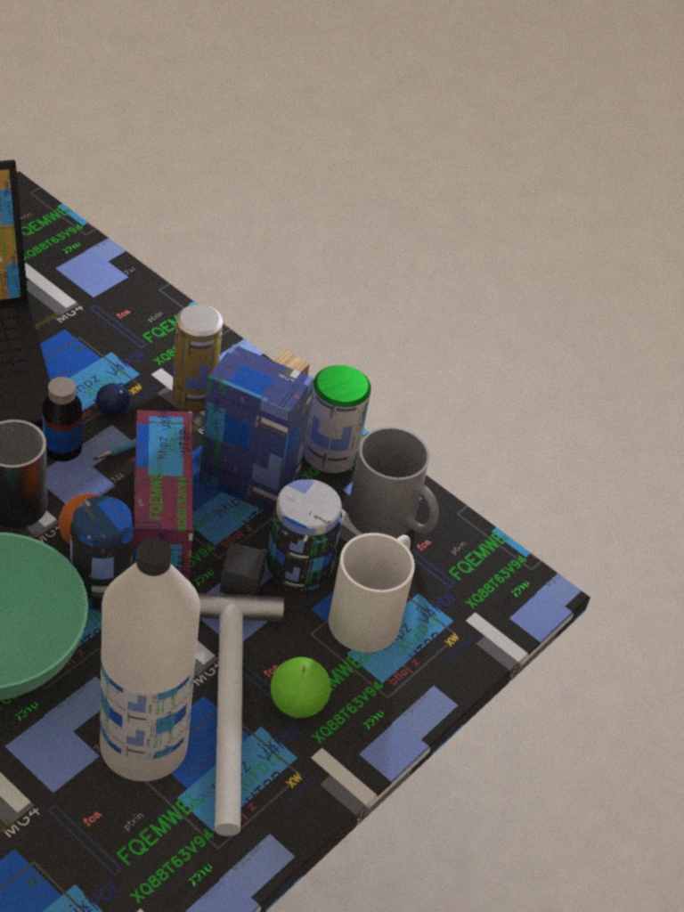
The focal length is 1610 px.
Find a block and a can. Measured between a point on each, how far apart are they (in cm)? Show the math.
Block: pixel (242, 570), depth: about 173.0 cm
Can: pixel (337, 419), depth: about 181.8 cm
Offset in the image plane: about 19.3 cm
Depth offset = 181.8 - 173.0 = 8.8 cm
Total distance = sqrt(offset in the image plane^2 + depth offset^2) = sqrt(19.3^2 + 8.8^2) = 21.2 cm
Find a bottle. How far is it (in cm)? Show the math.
Location: (148, 665)
Opposite edges: (101, 658), (195, 660)
Size in the image = sqrt((195 - 101)^2 + (660 - 658)^2) = 94 px
True size: about 8.6 cm
Distance from the camera = focal length * true size / size in the image = 1610 * 8.6 / 94 = 147.3 cm
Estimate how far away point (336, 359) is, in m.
3.07
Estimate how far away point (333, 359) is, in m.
3.07
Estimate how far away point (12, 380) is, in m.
1.91
